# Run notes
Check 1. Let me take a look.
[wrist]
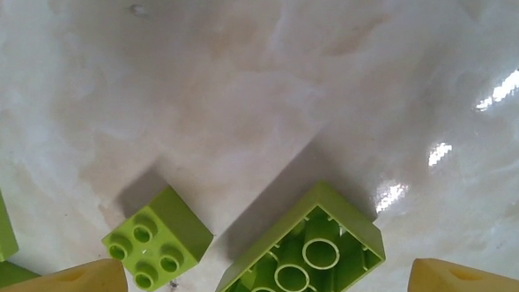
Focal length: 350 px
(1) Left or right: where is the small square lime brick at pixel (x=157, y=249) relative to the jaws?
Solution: Left
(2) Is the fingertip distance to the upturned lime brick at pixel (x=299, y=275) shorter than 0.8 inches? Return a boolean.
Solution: False
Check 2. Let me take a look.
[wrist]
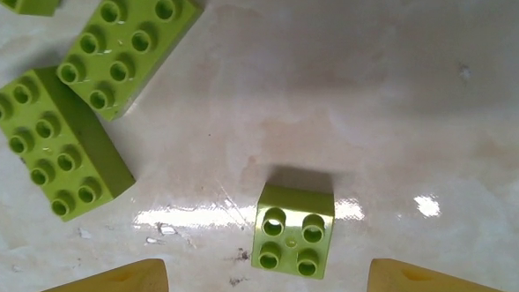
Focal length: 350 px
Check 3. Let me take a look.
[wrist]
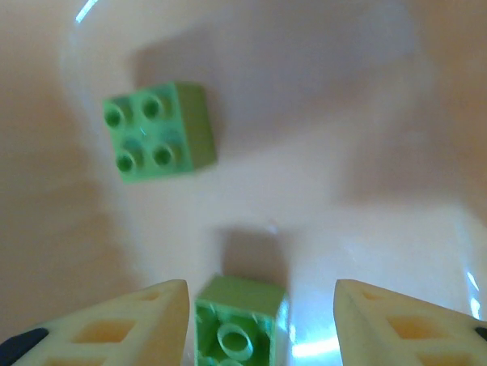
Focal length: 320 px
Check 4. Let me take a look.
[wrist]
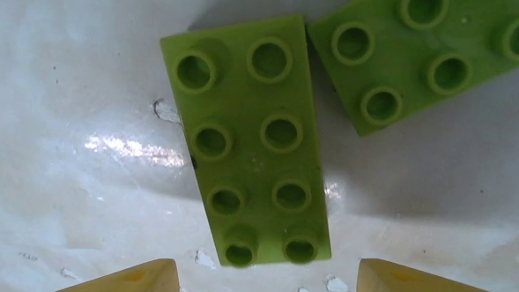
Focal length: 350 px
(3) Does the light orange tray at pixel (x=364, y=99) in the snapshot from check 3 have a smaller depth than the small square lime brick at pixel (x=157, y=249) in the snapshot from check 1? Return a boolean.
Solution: True
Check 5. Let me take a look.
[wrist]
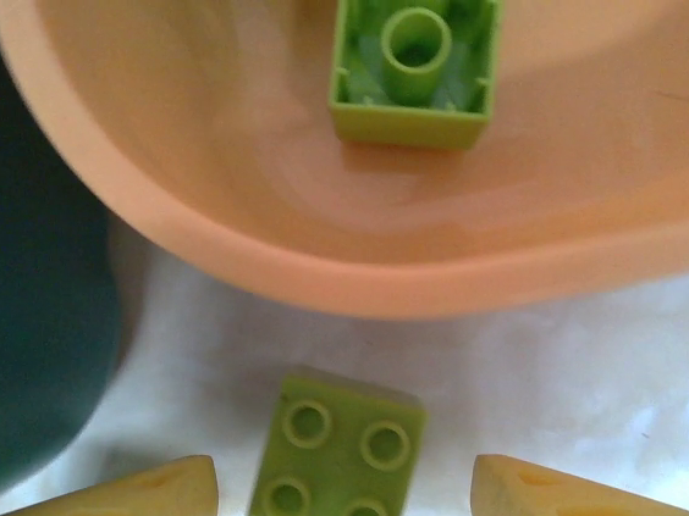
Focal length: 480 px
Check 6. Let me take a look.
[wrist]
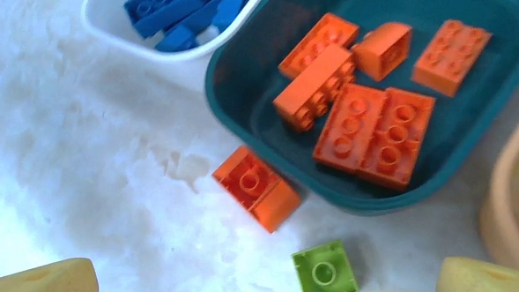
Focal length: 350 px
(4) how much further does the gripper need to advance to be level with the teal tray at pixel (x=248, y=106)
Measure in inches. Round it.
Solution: Around 8 inches
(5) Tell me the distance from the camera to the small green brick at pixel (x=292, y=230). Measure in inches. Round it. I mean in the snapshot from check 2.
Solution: Around 6 inches
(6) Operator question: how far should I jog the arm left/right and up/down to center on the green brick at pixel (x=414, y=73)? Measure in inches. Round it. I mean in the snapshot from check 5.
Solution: 1 inch right / 3 inches up
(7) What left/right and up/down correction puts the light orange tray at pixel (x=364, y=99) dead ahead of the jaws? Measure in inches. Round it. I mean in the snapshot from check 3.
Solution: 1 inch right / 2 inches up
